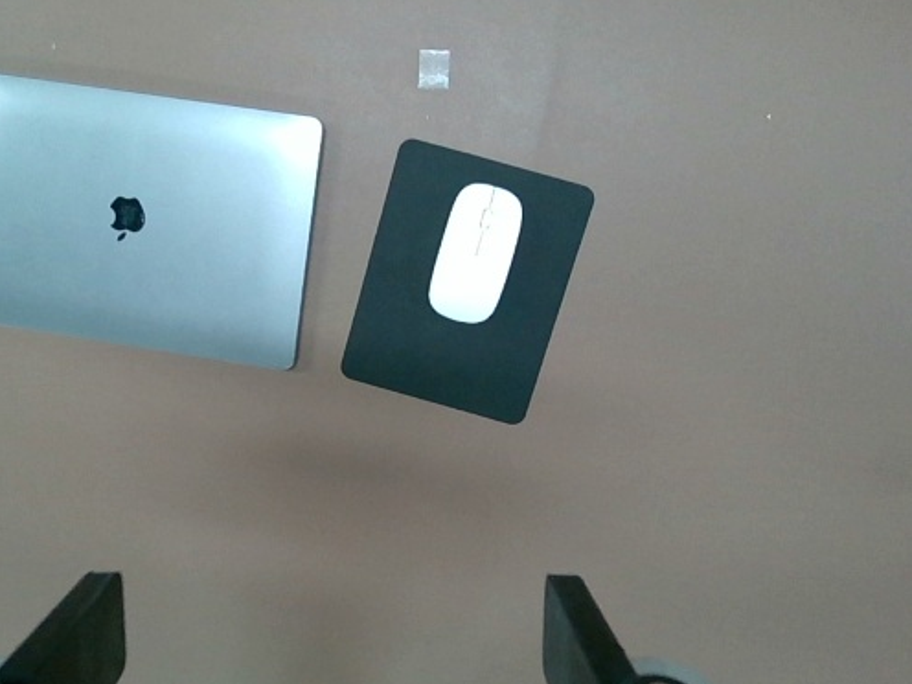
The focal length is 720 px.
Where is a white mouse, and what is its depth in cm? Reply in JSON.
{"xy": [478, 241], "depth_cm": 58.2}
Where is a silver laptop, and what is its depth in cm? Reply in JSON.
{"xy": [127, 217], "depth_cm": 58.6}
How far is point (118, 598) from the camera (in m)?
0.152
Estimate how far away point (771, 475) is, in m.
0.599
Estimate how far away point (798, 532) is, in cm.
60.6
